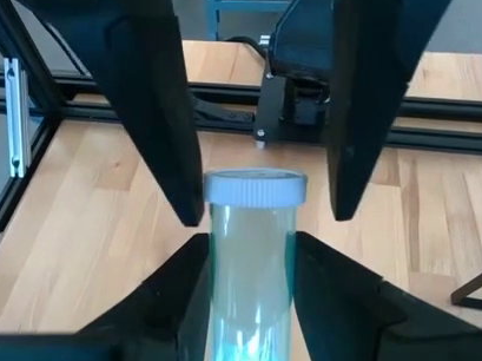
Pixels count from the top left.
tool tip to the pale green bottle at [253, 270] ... 16 mm
